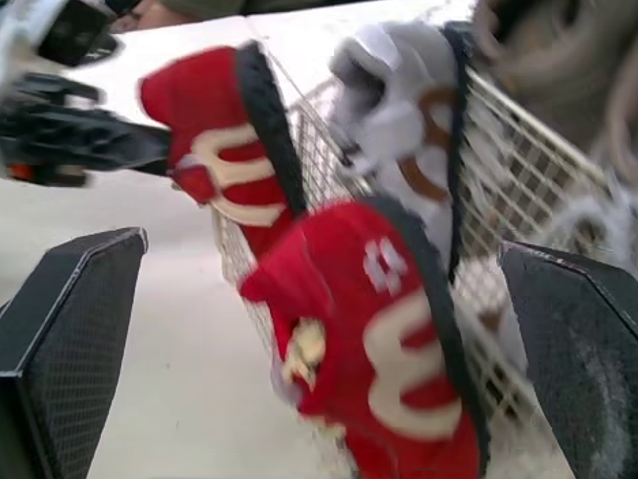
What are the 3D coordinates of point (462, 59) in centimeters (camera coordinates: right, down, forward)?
(6.9, -8.6, 25.8)

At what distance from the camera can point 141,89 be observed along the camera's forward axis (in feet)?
0.88

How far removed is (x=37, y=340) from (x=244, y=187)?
208 mm

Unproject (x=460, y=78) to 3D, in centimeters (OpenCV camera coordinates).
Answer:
(6.7, -7.7, 25.8)

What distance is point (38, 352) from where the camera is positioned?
0.202 ft

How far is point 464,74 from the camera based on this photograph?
0.26m

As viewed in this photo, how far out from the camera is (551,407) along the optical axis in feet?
0.29

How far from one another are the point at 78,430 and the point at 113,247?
28 millimetres

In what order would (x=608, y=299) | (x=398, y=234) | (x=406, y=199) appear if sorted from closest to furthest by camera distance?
1. (x=608, y=299)
2. (x=398, y=234)
3. (x=406, y=199)

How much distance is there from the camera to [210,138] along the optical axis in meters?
0.27

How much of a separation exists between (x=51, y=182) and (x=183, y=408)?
158 millimetres

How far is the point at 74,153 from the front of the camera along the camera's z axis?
29.0 cm

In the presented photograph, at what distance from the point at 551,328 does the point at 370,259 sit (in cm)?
10.1

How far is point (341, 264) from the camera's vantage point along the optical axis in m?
0.19

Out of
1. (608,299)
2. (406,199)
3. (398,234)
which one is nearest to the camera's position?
(608,299)

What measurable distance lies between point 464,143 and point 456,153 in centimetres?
1.0

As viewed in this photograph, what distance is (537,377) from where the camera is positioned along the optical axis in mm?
93

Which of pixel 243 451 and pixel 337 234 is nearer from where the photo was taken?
pixel 337 234

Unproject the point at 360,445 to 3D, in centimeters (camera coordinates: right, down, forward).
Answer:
(1.6, 7.9, 20.6)

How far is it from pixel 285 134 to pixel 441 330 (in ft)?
0.41

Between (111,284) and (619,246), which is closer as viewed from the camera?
(111,284)

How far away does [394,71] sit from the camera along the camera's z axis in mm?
258

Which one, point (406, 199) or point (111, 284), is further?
point (406, 199)
